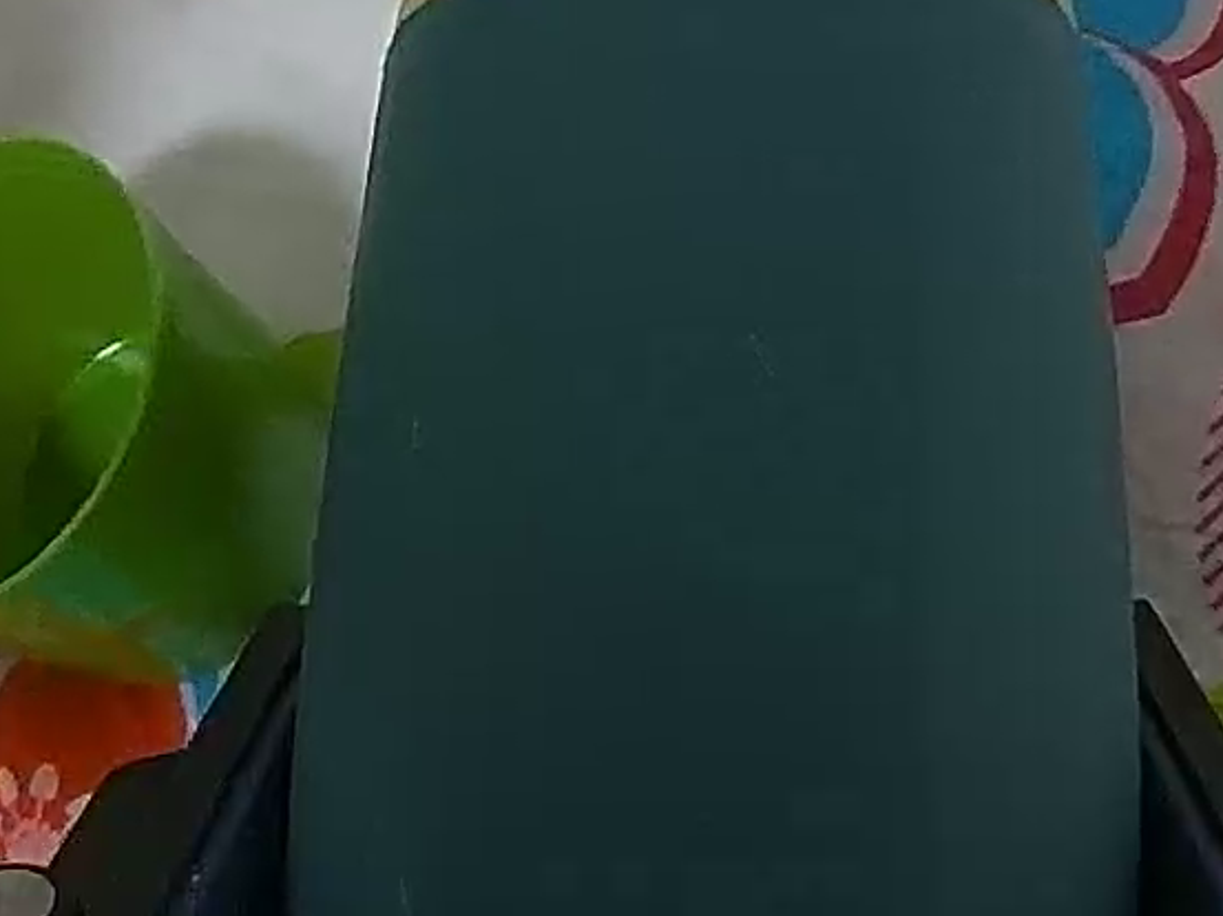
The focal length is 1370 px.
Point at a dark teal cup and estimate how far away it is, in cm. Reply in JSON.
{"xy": [713, 795], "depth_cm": 7.7}
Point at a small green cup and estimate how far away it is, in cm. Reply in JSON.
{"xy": [49, 445], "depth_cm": 16.2}
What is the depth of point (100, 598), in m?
0.122
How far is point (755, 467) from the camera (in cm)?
8.4
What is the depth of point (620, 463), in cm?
8.5
